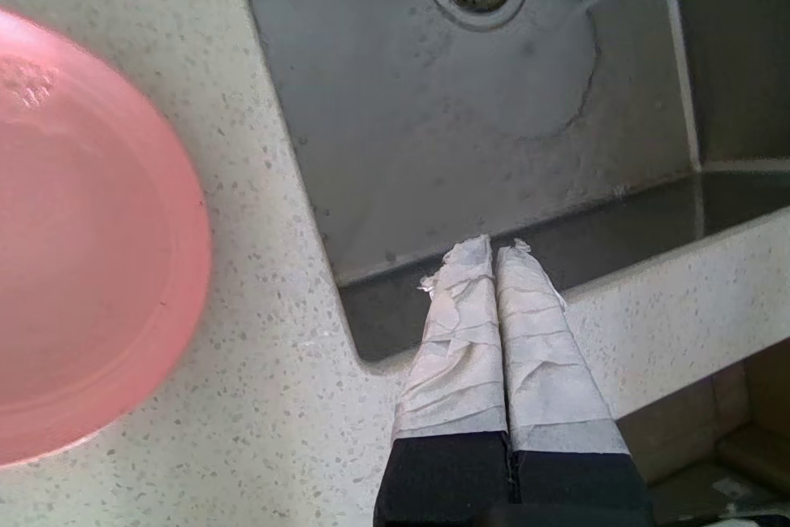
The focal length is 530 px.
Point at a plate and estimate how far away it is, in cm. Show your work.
Pixel: (37, 240)
Endpoints: (64, 36), (64, 448)
Span in pixels = 448 - 36 = 412 px
True span ≈ 17.9 cm
Distance = focal length * true span / span in pixels = 530 * 17.9 / 412 = 23.0 cm
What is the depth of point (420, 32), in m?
0.530
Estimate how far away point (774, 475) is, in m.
1.250
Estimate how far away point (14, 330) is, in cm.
24.5
